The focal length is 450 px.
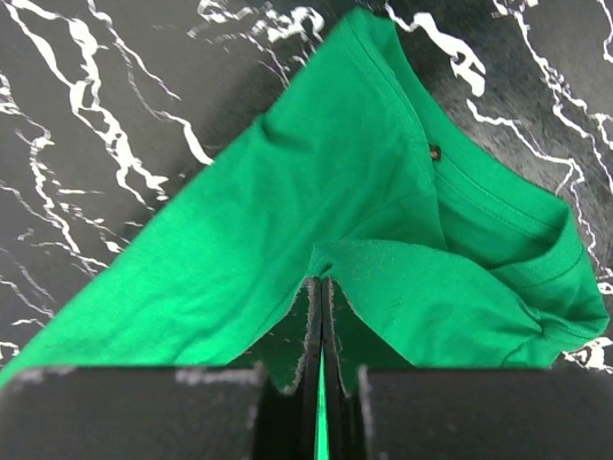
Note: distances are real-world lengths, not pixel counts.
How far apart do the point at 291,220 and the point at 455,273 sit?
3.79 inches

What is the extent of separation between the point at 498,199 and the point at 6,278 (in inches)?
13.33

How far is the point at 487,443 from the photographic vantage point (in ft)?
0.100

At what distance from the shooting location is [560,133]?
8.99 inches

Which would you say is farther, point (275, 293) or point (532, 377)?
point (275, 293)

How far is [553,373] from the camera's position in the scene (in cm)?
3.4

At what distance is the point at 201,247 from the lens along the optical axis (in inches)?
11.23

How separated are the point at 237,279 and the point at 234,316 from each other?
0.025m

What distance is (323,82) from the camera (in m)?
0.235

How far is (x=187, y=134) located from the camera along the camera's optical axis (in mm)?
275

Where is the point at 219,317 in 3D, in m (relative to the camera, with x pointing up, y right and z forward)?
(-0.056, -0.056, 0.293)

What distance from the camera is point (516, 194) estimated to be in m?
0.232

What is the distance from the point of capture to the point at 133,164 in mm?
287

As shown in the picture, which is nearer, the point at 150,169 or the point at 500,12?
the point at 500,12

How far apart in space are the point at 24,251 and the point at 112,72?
145mm

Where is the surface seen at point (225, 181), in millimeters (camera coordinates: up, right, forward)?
(29, -49, 272)

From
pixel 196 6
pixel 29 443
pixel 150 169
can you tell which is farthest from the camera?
pixel 150 169

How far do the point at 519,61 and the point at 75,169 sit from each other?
0.274m

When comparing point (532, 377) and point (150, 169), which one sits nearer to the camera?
point (532, 377)

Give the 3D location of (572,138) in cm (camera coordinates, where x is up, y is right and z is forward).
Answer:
(4.8, 13.9, 22.8)

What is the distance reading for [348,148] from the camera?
243 millimetres

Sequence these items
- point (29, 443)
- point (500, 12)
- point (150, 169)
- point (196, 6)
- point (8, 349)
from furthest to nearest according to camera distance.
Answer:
point (8, 349) > point (150, 169) > point (196, 6) > point (500, 12) > point (29, 443)

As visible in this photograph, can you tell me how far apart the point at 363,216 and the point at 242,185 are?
0.075 metres
